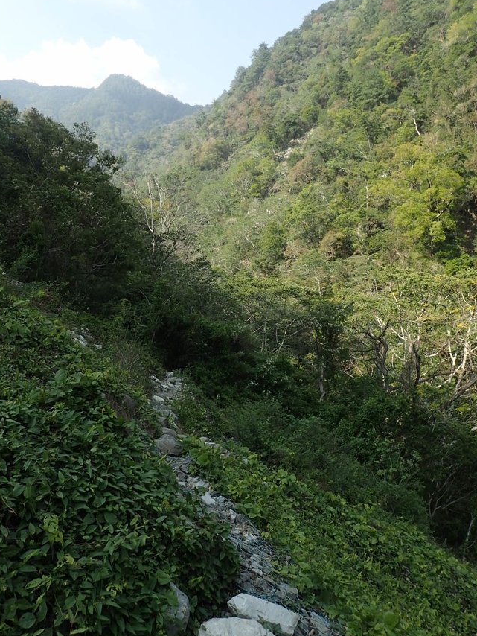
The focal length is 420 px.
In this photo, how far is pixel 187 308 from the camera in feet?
41.1

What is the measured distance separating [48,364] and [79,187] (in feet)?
32.0

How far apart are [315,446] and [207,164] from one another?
69556 mm

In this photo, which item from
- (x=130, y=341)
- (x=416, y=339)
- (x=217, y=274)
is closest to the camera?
(x=130, y=341)

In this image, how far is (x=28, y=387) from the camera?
3.58 metres

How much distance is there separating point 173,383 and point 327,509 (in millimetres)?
4222

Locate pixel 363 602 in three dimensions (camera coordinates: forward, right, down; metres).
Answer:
(3.40, 0.98, 2.23)

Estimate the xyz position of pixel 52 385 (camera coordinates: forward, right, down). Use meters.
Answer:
(3.72, -1.66, 0.60)

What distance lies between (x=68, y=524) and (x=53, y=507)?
0.14m

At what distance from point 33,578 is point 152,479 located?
108cm

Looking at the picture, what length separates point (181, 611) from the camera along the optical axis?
2.50 m

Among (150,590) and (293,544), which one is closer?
(150,590)

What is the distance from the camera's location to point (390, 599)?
151 inches

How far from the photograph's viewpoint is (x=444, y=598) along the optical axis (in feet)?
15.2

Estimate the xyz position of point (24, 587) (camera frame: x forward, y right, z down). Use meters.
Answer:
(2.18, -1.10, 1.38)

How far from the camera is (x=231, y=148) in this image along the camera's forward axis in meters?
70.9

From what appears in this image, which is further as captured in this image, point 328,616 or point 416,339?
point 416,339

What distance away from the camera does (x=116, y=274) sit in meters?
12.1

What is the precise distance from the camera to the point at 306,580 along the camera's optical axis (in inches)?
134

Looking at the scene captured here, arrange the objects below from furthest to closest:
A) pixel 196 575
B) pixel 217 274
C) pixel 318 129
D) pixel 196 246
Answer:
pixel 318 129 → pixel 196 246 → pixel 217 274 → pixel 196 575

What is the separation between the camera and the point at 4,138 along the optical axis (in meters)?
11.6

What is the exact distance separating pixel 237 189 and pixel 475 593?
177 feet

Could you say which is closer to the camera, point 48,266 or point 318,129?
point 48,266
